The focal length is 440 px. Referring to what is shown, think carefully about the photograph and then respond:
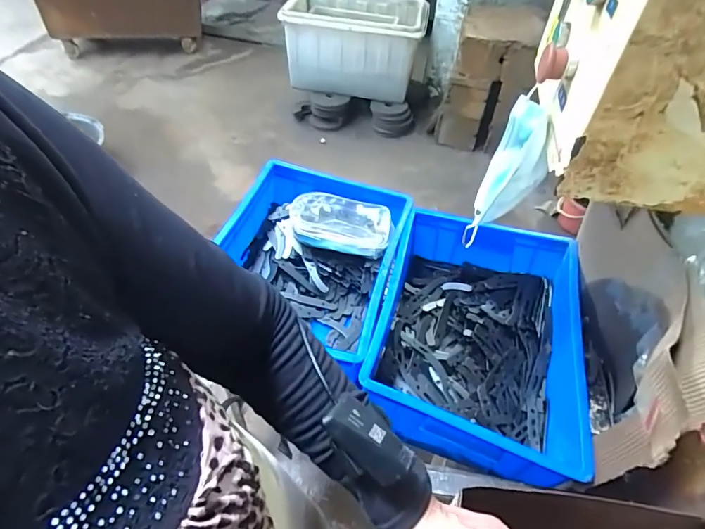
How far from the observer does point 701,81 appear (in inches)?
13.30

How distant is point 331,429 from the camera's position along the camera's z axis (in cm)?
32.6

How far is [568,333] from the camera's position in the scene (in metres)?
0.710

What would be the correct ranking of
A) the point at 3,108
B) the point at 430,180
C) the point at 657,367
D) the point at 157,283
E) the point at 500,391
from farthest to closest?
the point at 430,180 > the point at 500,391 > the point at 657,367 > the point at 157,283 > the point at 3,108

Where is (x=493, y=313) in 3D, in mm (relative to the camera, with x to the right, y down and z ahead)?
(247, 86, 765)

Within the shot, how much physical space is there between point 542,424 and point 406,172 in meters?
1.616

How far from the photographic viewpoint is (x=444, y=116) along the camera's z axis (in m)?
2.157

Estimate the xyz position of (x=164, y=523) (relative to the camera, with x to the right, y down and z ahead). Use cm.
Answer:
(-8.5, 11.7, 19.6)

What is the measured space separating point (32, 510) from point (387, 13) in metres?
2.501

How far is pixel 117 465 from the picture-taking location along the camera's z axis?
191 mm

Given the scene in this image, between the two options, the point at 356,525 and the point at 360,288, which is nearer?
the point at 360,288

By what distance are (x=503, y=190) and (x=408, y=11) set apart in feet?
7.154

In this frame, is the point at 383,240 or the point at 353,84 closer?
the point at 383,240

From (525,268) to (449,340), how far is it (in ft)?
0.688

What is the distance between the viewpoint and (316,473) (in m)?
1.143

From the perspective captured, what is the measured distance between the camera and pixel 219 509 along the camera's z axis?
0.699 ft

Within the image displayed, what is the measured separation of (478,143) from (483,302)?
61.66 inches

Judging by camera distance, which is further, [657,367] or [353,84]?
[353,84]

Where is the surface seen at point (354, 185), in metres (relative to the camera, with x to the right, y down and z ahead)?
(0.003, -0.157, 0.865)

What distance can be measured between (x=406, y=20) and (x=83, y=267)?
2449 millimetres

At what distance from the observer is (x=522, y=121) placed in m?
0.530

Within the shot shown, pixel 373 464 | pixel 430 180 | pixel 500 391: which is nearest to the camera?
pixel 373 464

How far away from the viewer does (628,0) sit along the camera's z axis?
352 mm
